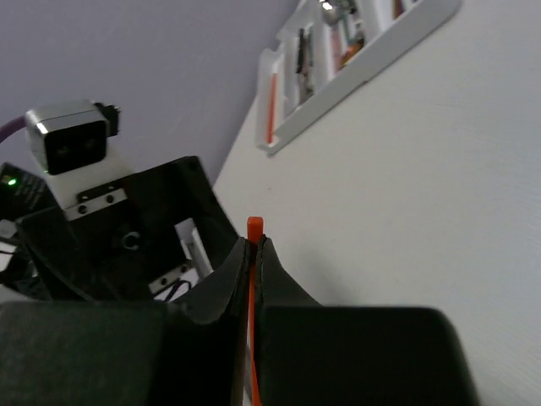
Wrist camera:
Input: How much distance separates the camera from pixel [151, 19]?
[A] 26.0 inches
[B] 48.5 inches
[C] 14.0 inches
[D] 90.4 inches
Output: [A] 26.0 inches
Input: What depth does the camera see pixel [358, 97] at?
[A] 29.9 inches
[B] 18.1 inches
Output: [B] 18.1 inches
Input: what is distance between pixel [358, 97] and pixel [224, 25]
[A] 23.4 inches
[B] 16.6 inches
Output: [B] 16.6 inches
Input: Assess if pixel [224, 25] is at a larger distance from the camera than pixel [507, 374].
[A] No
[B] Yes
Output: [B] Yes
